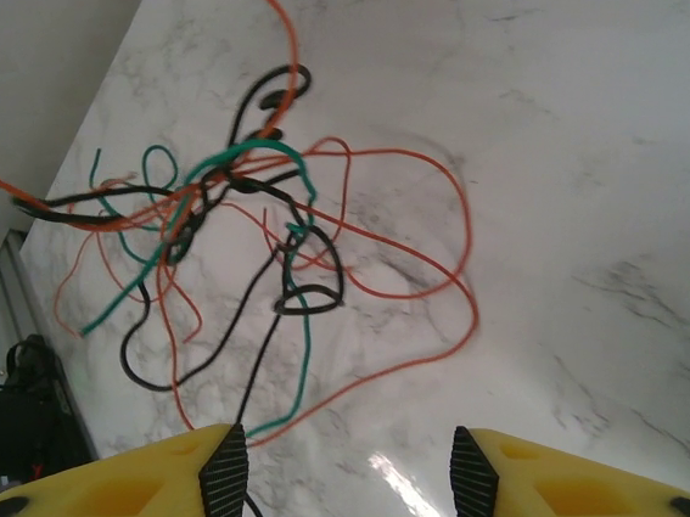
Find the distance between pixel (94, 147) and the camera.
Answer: about 48.6 centimeters
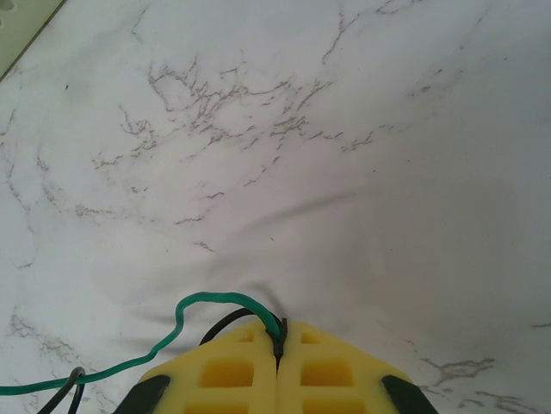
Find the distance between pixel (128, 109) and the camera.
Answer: about 16.5 centimeters
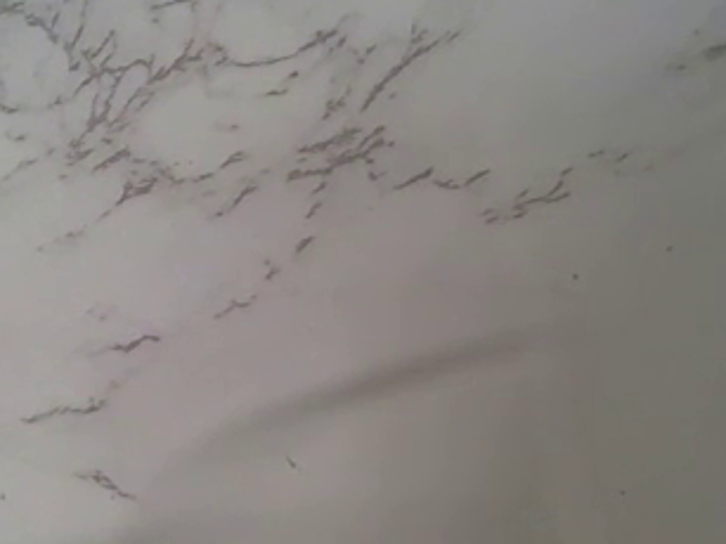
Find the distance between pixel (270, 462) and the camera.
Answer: about 12.3 centimeters
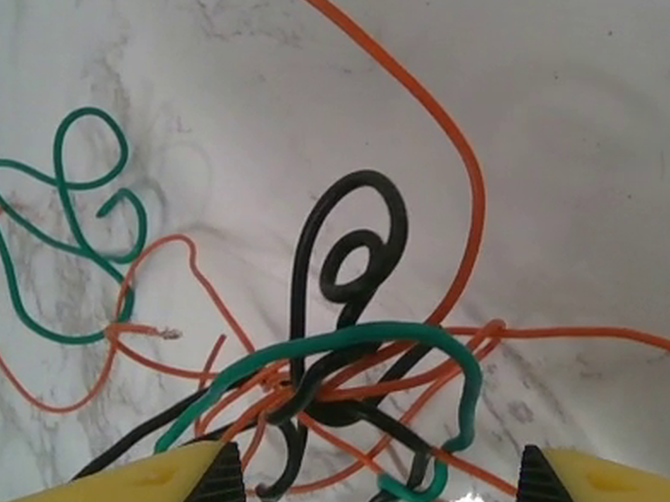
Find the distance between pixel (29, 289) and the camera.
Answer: about 31.4 centimeters
